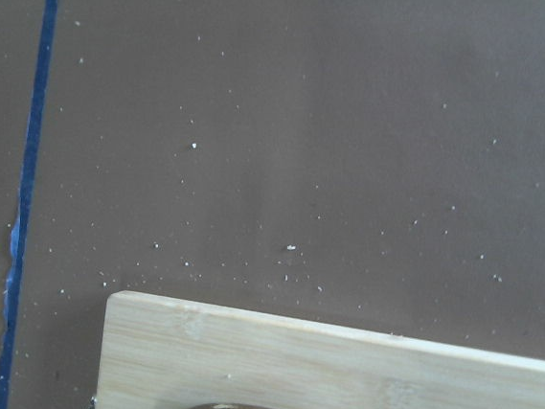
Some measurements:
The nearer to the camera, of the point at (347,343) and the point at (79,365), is the point at (347,343).
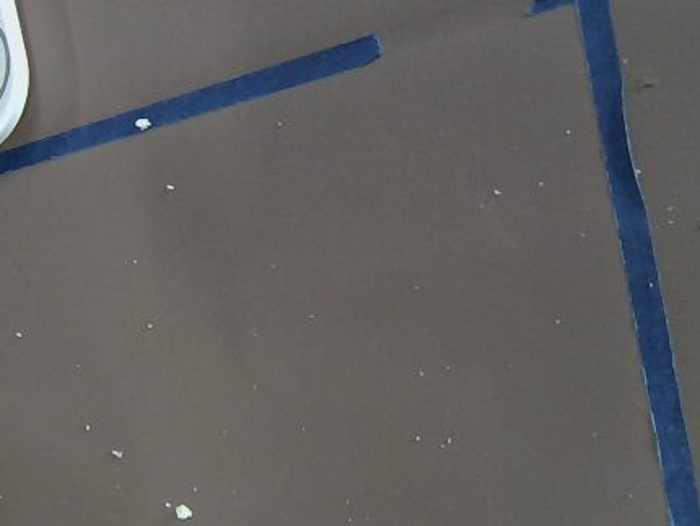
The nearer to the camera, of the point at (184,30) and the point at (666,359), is the point at (666,359).
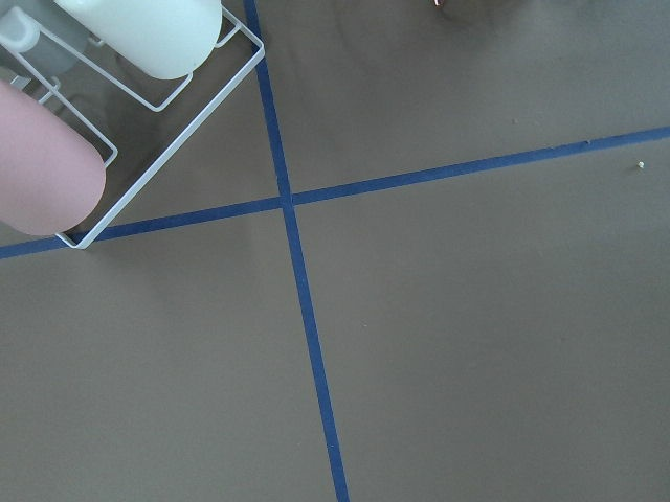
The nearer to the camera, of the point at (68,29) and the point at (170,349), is the point at (68,29).
